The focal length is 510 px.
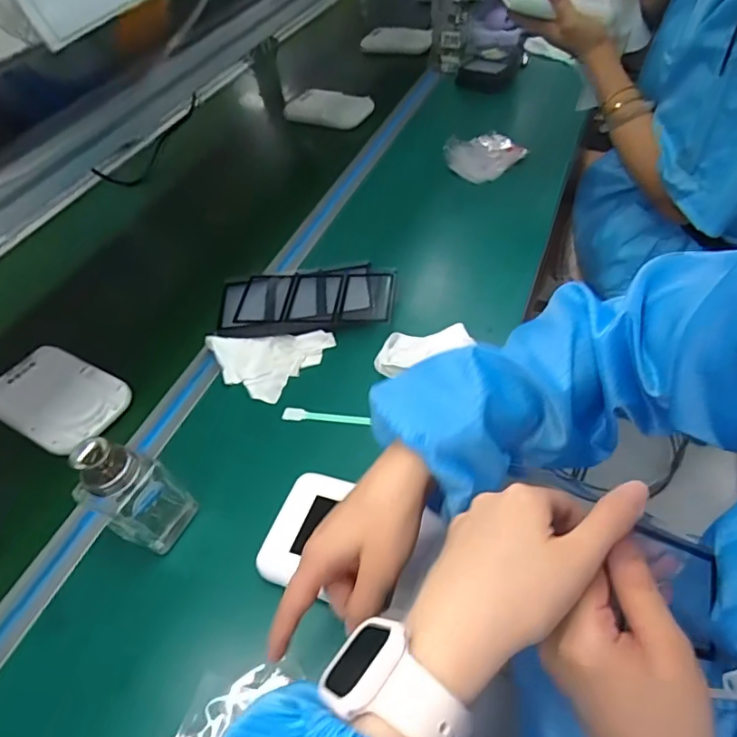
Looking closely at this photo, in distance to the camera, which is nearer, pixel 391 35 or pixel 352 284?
pixel 352 284

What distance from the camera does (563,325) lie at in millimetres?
367

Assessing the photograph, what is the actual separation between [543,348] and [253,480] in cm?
30.4

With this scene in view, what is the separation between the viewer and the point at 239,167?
4.349 ft

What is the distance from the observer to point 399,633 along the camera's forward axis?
19.7 centimetres

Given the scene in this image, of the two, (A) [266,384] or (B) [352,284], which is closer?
(A) [266,384]

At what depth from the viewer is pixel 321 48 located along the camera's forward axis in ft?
4.062

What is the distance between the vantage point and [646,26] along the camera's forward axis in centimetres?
72.4

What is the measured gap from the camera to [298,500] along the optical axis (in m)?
0.438

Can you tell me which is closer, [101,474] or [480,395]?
[480,395]

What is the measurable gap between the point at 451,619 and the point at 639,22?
0.845 meters

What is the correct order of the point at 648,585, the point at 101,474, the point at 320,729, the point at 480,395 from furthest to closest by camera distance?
the point at 101,474
the point at 480,395
the point at 648,585
the point at 320,729

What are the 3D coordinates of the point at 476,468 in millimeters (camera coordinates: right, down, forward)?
(68, 63, 315)

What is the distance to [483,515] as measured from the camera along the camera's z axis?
10.17 inches

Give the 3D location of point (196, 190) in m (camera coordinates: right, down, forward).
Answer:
(-0.409, -0.425, 1.295)

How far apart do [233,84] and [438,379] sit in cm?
116.0

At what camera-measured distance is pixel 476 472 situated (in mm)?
316

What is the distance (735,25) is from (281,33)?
3.412ft

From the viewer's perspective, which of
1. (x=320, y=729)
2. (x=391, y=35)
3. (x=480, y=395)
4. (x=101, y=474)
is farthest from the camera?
(x=391, y=35)

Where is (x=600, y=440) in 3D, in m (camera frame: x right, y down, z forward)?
(0.194, 0.061, 0.412)

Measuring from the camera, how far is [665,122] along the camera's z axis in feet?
2.046

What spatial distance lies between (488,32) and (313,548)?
3.966ft

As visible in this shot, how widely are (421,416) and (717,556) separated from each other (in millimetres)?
193
